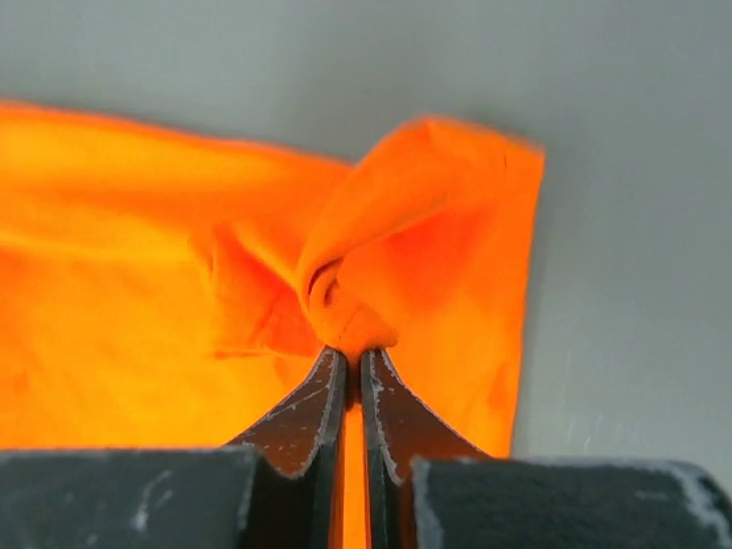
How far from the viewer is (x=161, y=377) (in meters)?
0.313

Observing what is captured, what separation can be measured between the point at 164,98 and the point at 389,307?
19.2 centimetres

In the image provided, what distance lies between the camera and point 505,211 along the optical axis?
26.1cm

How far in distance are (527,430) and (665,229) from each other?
0.126 metres

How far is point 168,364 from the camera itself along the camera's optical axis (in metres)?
0.311

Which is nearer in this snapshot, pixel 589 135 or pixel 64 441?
pixel 589 135

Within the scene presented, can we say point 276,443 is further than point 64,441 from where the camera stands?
No

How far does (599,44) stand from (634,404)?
184 millimetres

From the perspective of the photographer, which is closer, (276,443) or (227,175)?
(276,443)

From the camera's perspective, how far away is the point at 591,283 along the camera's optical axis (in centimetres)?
26.6

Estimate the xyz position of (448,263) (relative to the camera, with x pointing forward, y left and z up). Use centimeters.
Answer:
(26.4, -4.2, 0.5)

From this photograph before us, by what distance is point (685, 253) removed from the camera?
255mm

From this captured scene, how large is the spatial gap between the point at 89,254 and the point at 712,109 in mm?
347

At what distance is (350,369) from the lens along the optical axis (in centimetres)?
12.2

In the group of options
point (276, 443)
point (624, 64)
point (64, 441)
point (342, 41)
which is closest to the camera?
point (276, 443)

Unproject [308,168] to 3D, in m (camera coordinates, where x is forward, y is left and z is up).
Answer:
(0.289, 0.032, 0.059)

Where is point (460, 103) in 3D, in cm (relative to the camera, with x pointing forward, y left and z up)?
(27.6, -5.0, 9.1)

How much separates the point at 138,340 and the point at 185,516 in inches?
12.25

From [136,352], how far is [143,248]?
65mm

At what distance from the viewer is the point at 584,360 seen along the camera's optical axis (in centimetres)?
26.9

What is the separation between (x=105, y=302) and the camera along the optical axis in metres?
0.315

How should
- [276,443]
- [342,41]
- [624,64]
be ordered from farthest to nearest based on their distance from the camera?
[342,41], [624,64], [276,443]

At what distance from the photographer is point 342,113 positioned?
292 millimetres
